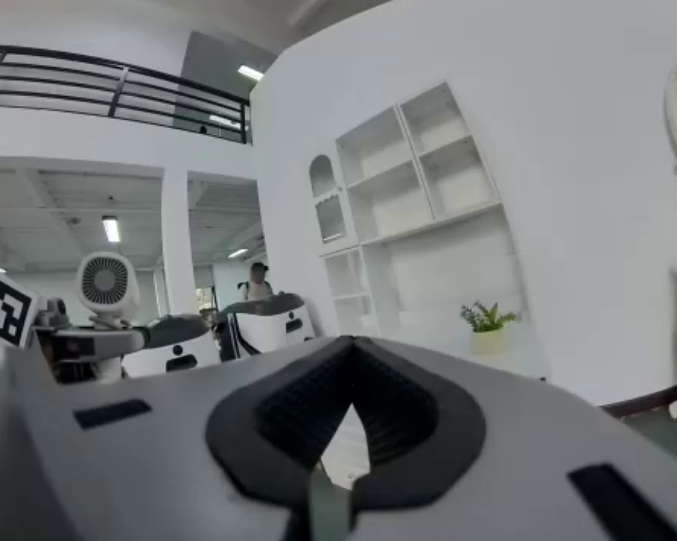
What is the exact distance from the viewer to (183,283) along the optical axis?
1.858 meters

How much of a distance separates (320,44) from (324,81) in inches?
19.66

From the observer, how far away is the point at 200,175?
81.50 inches

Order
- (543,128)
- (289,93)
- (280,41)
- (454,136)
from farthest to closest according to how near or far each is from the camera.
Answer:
(280,41) → (289,93) → (454,136) → (543,128)

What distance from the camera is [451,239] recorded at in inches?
44.86

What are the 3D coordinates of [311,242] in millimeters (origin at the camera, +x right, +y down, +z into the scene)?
(-222, -224, 1838)

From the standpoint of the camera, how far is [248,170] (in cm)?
237.8

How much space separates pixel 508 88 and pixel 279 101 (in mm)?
2115

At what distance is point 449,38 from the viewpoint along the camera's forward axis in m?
0.835

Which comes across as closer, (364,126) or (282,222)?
(364,126)

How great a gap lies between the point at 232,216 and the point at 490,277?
4172mm

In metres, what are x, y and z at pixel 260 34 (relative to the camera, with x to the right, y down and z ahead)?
(-1.470, -3.994, 2.631)

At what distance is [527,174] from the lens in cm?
79.8

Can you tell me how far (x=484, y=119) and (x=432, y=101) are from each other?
28.5 cm

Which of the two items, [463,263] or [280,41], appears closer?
[463,263]

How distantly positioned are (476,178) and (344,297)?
0.951 meters

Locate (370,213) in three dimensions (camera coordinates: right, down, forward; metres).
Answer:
(0.190, -0.339, 1.329)

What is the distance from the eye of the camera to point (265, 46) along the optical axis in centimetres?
269.3

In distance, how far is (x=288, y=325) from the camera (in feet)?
5.349

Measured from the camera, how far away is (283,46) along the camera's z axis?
117.04 inches

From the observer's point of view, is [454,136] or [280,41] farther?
[280,41]

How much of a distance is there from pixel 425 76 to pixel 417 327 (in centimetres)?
147.1

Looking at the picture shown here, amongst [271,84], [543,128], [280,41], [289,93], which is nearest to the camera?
[543,128]
